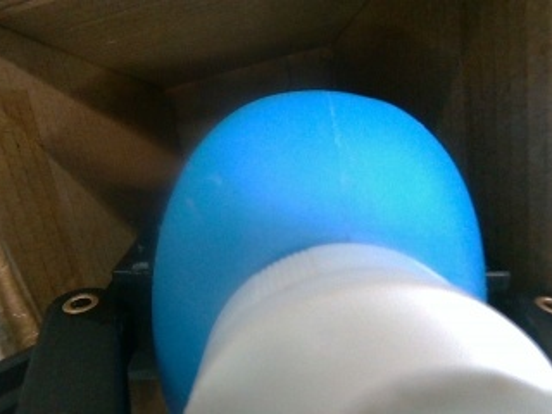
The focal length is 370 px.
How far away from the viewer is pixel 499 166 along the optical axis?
0.081 metres

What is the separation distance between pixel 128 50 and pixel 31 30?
0.117ft

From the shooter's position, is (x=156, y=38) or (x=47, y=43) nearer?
(x=47, y=43)

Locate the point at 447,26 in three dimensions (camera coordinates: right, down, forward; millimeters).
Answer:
(39, -41, 88)

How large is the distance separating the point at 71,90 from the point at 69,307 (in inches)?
2.36

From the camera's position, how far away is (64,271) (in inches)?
2.83

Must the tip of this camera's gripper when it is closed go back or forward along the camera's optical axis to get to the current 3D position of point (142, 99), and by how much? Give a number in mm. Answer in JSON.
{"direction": "forward", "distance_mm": 43}

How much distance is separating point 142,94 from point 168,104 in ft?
0.131

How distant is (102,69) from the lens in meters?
0.118

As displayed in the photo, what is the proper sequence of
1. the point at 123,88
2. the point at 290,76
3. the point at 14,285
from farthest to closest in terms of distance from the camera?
the point at 290,76
the point at 123,88
the point at 14,285

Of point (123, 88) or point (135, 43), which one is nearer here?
point (135, 43)

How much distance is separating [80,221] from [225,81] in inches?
5.30

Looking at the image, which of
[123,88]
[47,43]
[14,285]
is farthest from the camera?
[123,88]

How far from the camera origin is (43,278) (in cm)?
7.0

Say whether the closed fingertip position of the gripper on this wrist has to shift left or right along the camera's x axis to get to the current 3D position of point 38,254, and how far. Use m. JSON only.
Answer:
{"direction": "left", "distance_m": 0.051}

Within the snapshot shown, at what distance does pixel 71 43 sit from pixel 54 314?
0.067 metres

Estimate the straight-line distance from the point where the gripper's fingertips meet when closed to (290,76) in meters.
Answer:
0.120

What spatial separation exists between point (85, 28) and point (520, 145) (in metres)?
0.096

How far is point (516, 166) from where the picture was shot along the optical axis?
0.076 m

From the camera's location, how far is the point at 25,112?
0.076 m

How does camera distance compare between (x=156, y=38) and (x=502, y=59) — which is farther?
(x=156, y=38)

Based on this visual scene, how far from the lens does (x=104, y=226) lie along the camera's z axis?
9.3cm

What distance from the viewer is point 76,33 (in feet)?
0.279

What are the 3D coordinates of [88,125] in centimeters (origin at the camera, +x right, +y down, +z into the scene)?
(-5.3, -2.3, 10.3)

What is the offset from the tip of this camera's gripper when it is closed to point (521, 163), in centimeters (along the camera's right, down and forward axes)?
(4.3, -1.5, -3.8)

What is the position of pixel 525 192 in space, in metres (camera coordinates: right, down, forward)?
(0.049, -0.003, 0.076)

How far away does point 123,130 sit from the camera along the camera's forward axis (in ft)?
0.419
